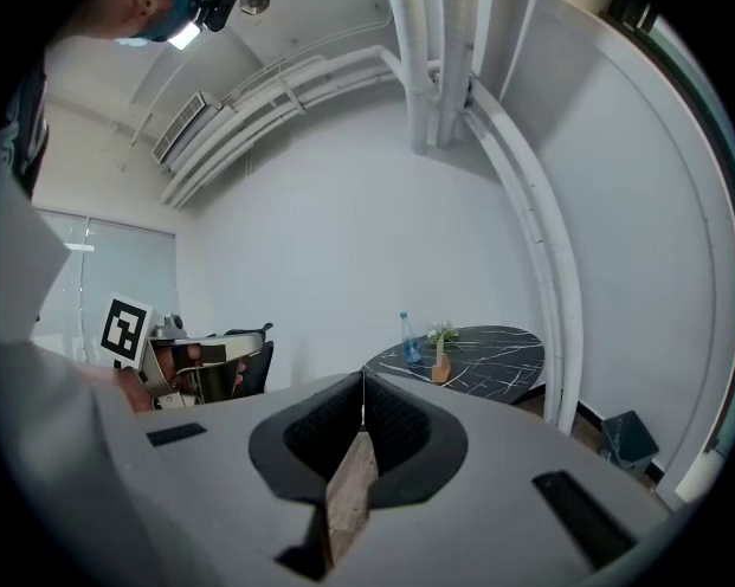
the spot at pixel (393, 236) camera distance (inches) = 45.3
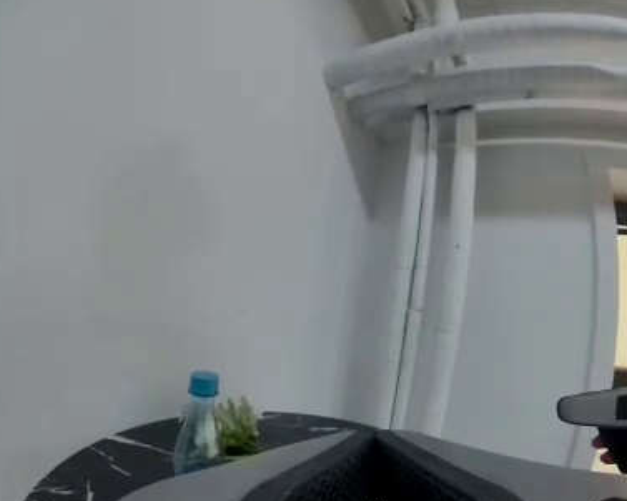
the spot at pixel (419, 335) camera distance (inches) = 30.2
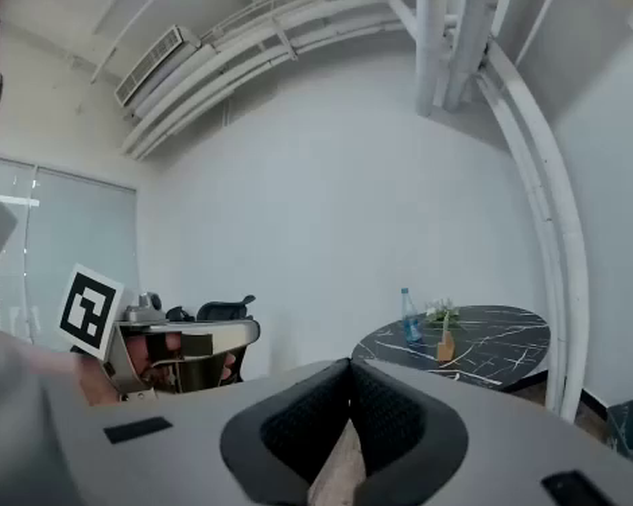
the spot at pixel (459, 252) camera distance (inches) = 39.1
